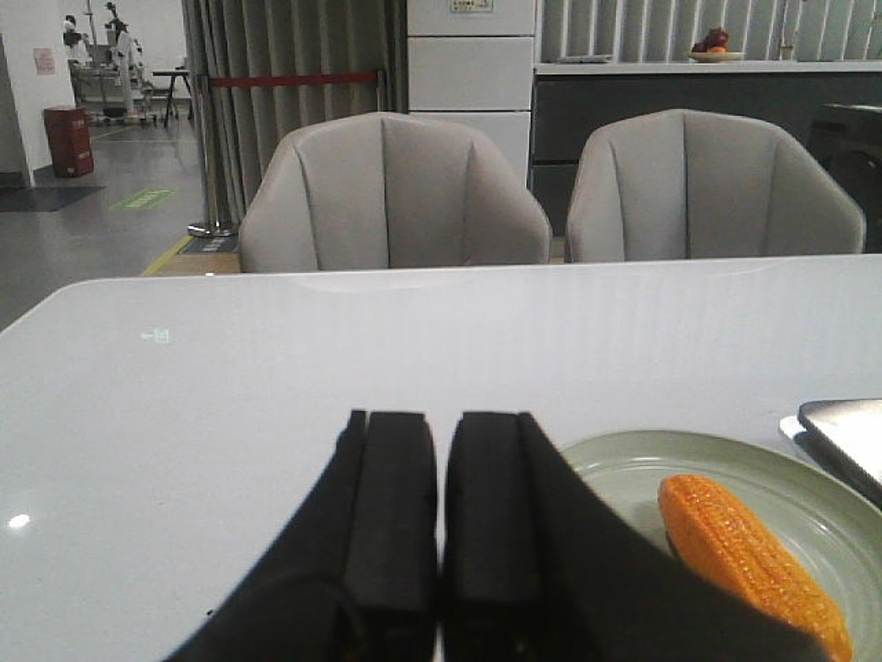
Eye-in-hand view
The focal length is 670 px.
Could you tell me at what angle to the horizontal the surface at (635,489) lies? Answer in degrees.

8

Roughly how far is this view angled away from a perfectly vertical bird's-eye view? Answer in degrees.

67

